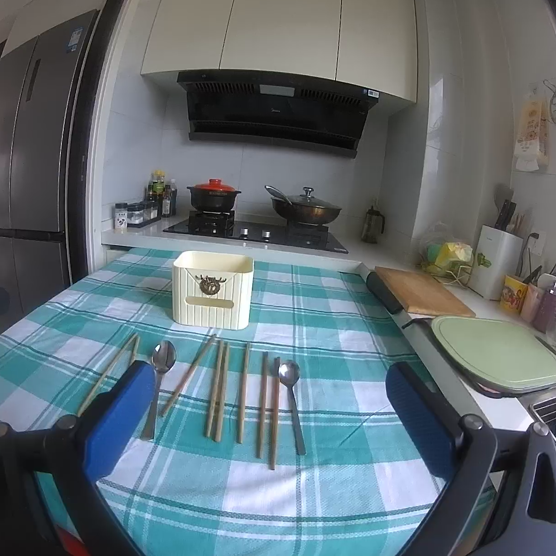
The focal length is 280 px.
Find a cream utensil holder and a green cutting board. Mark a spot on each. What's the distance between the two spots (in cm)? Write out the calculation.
Cream utensil holder: pixel (211, 285), depth ≈ 53.1 cm
Green cutting board: pixel (502, 355), depth ≈ 40.4 cm
Offset in the image plane ≈ 60.0 cm
Depth offset = 53.1 - 40.4 = 12.7 cm
Straight-line distance = sqrt(offset in the image plane^2 + depth offset^2) = sqrt(60.0^2 + 12.7^2) = 61.3 cm
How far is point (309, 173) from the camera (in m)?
1.444
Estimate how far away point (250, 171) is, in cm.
145.4
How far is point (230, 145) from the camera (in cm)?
140.7
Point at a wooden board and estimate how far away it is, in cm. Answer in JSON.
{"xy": [419, 291], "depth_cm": 69.0}
